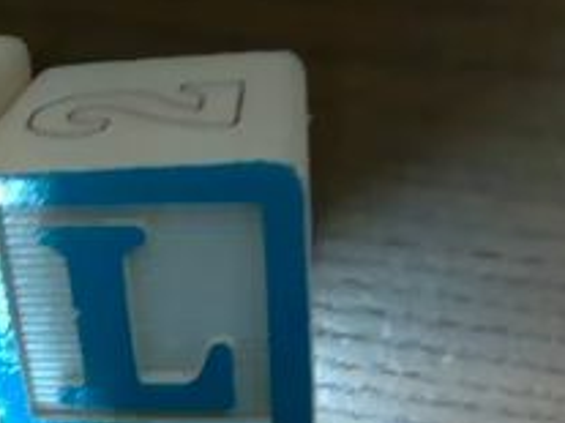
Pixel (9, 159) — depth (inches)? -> That's 2.9 inches.
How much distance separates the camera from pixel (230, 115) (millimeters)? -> About 80 millimeters.
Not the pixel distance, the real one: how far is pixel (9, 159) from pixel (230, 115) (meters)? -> Close to 0.020 meters.
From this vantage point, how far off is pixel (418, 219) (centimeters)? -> Depth: 10.5 centimeters.
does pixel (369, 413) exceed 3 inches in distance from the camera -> yep
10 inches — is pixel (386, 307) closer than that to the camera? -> yep
